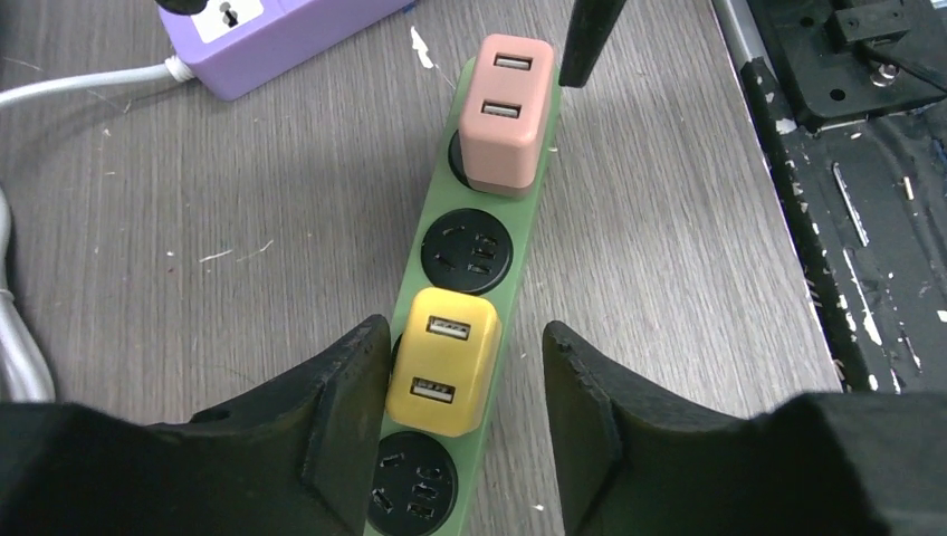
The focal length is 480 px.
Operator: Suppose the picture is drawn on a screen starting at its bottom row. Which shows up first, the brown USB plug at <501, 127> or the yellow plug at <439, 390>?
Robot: the yellow plug
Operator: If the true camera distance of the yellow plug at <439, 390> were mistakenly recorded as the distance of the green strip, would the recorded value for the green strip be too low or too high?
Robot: too low
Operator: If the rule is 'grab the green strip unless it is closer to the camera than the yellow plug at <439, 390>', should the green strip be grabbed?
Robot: yes
